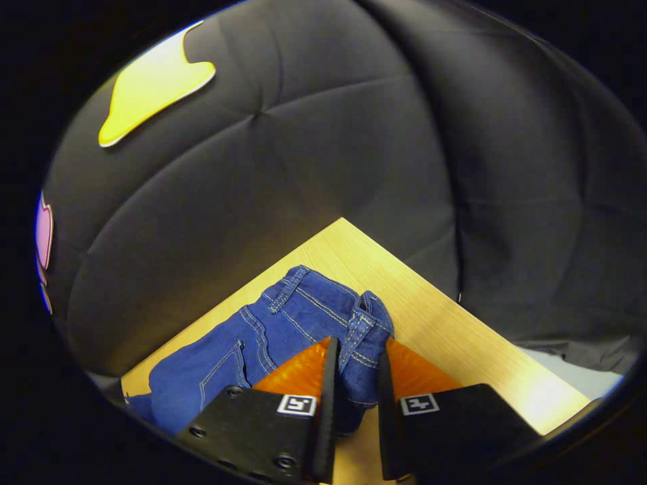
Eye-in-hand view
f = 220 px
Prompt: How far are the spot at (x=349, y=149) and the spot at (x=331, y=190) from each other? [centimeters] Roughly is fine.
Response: I'd say 7 centimeters.

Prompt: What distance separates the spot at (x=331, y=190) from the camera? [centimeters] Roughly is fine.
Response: The spot at (x=331, y=190) sits about 31 centimeters away.

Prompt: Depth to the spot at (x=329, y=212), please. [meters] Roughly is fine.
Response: Approximately 0.33 meters.

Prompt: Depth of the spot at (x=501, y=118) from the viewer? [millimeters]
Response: Somewhere near 201 millimeters.

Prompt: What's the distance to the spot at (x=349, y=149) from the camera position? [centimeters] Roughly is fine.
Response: The depth is 28 centimeters.

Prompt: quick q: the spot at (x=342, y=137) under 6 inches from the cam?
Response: No

